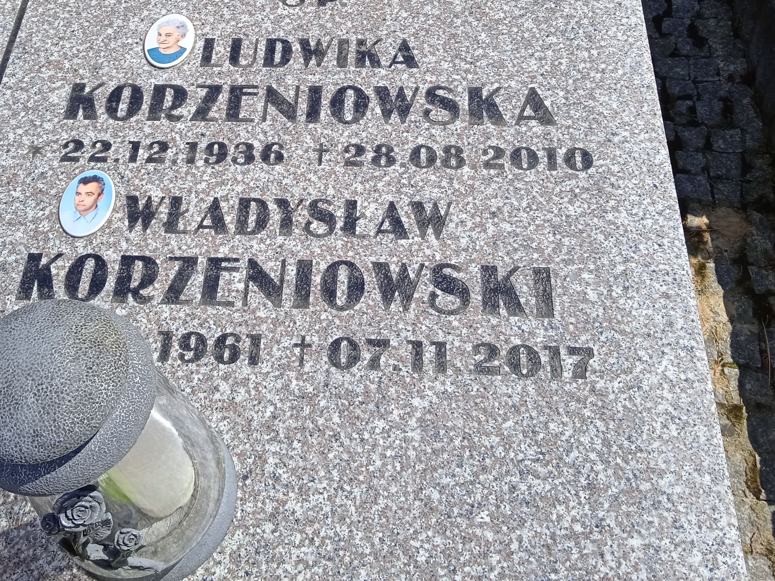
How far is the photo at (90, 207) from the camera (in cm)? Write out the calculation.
Edges: (88, 170), (87, 235)
Real size ≈ 7.0 cm
Size in the image = √((88 - 87)² + (235 - 170)²) = 65 px
Focal length ≈ 910 px
Depth = focal length × real size / size in the image = 910 × 7.0 / 65 = 98.0 cm
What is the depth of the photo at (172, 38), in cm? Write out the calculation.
Edges: (169, 14), (168, 68)
Real size ≈ 6.6 cm
Size in the image = √((169 - 168)² + (68 - 14)²) = 54 px
Depth = focal length × real size / size in the image = 910 × 6.6 / 54 = 111.2 cm
